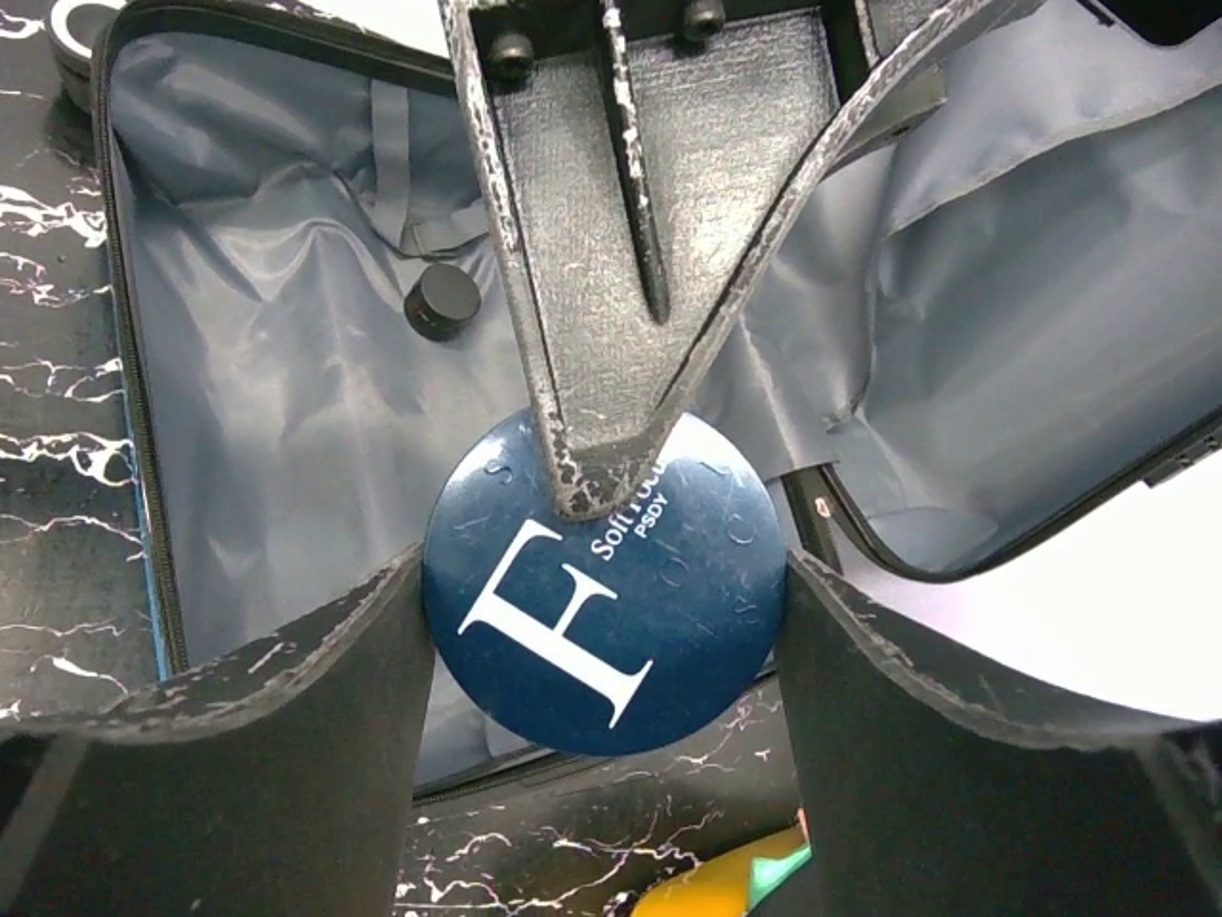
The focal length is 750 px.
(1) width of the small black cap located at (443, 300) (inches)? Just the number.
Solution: 1.7
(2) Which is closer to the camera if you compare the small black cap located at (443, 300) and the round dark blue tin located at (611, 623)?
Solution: round dark blue tin
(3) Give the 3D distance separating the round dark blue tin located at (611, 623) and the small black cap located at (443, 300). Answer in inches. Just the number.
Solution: 16.9
